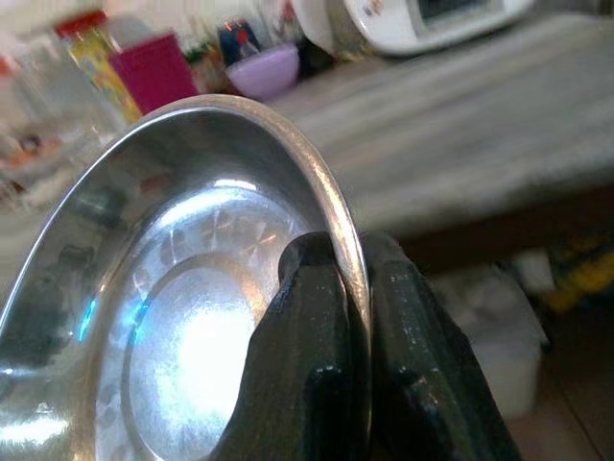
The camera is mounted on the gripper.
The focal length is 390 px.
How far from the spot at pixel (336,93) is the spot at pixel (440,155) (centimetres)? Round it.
Approximately 28 cm
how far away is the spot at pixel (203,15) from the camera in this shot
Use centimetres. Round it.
Approximately 77 cm
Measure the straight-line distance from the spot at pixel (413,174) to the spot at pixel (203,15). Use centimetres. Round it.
Approximately 68 cm
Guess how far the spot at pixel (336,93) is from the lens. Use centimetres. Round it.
Approximately 53 cm
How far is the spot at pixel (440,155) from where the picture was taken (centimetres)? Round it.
Approximately 29 cm
